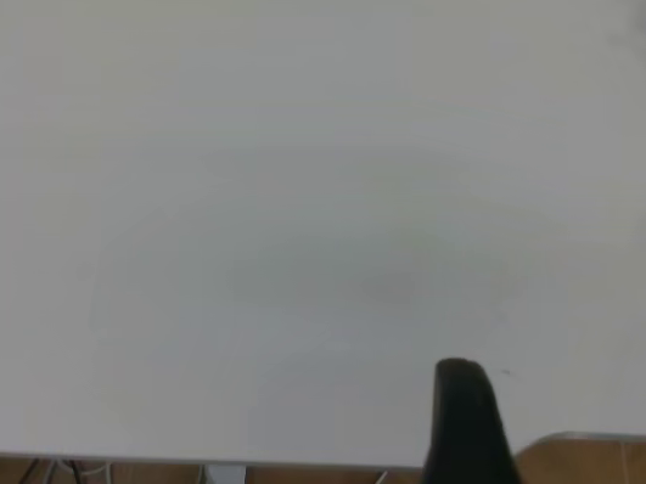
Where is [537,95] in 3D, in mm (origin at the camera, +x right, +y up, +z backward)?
(158, 108, -547)

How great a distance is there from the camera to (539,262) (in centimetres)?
48.6

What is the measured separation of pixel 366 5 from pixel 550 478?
807 millimetres

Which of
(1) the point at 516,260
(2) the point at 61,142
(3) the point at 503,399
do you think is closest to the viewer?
(3) the point at 503,399

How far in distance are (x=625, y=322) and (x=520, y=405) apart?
0.089 metres

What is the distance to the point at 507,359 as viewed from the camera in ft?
1.499

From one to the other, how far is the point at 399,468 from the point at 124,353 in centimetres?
39.9

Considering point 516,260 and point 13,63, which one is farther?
point 13,63

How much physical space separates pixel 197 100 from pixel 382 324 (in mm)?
219

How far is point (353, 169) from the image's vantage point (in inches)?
20.59

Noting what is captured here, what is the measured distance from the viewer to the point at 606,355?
1.494ft

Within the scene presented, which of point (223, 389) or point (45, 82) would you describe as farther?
point (45, 82)

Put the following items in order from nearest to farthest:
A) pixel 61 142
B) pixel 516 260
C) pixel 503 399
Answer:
pixel 503 399
pixel 516 260
pixel 61 142

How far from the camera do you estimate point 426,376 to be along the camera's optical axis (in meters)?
0.118

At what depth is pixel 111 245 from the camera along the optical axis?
0.501 metres

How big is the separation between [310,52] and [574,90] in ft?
0.653

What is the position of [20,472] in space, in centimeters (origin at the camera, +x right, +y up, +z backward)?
(-47.0, -35.9, -118.4)

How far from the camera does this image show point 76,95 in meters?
0.556

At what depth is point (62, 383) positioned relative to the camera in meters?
0.461

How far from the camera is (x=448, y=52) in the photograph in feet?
1.861

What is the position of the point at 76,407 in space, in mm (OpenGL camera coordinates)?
(-147, -99, -453)

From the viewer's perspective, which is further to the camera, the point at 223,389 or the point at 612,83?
the point at 612,83

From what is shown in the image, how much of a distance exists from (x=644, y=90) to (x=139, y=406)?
41.6cm
